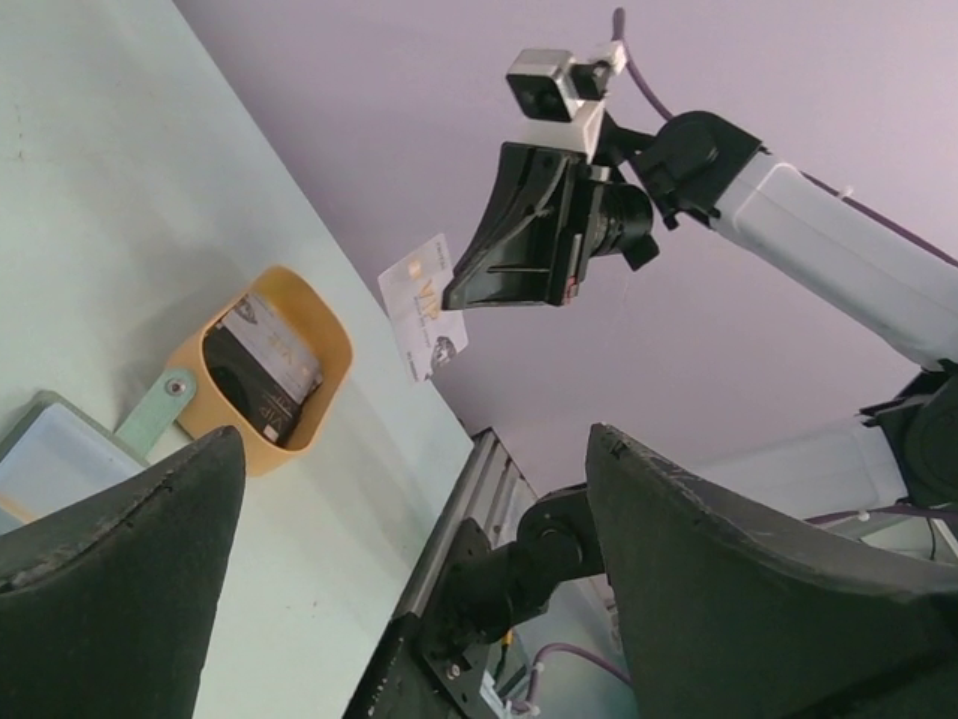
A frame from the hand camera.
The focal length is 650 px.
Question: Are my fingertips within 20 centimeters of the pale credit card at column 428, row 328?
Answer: no

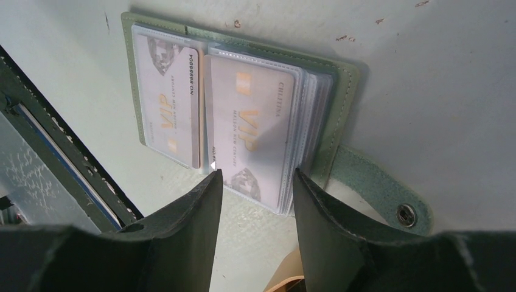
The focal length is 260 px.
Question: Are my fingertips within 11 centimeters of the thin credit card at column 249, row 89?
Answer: yes

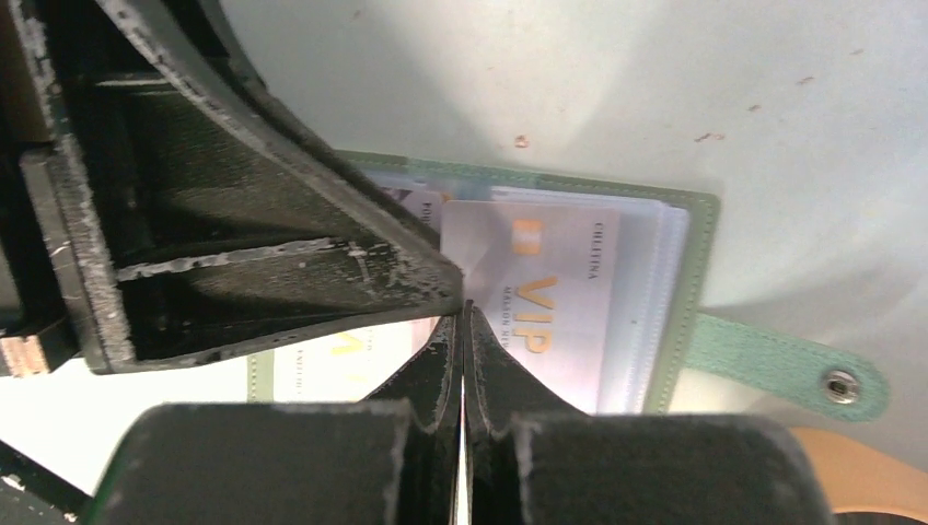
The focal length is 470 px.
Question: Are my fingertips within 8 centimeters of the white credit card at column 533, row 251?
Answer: yes

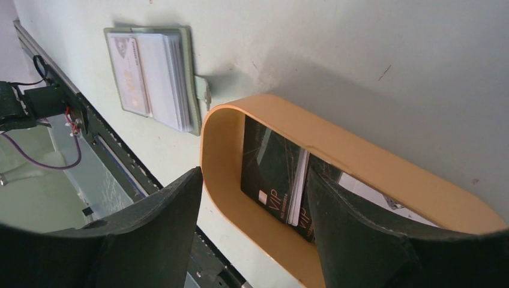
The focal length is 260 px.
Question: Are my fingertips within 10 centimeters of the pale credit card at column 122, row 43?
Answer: no

